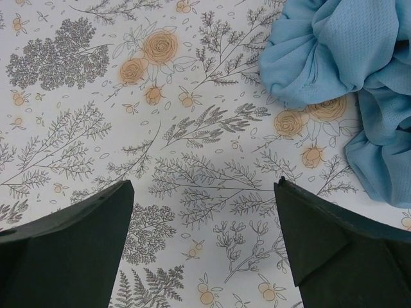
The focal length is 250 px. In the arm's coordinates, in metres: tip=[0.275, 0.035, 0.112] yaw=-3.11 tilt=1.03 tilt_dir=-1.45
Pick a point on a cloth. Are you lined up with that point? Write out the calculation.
Cloth: pixel (347, 45)
Spot straight below the gripper: (219, 189)
Offset right in the image ≈ 0.092 m
Offset up in the image ≈ 0.091 m
Image right, in the arm's axes = (cos(yaw), sin(yaw)) = (cos(-3.11), sin(-3.11)) = (-1.000, -0.032)
Image up, in the arm's axes = (-sin(yaw), cos(yaw)) = (0.032, -1.000)
Move = offset right · image right + offset up · image up = 0.092 · (-1.000, -0.032) + 0.091 · (0.032, -1.000) = (-0.089, -0.094) m
Goal = tip + move = (0.275, 0.035) + (-0.089, -0.094) = (0.186, -0.059) m
Length of the move = √((-0.089)² + (-0.094)²) = 0.129 m
Lined up (within 0.02 m)? 0.129 ≥ 0.02, so no
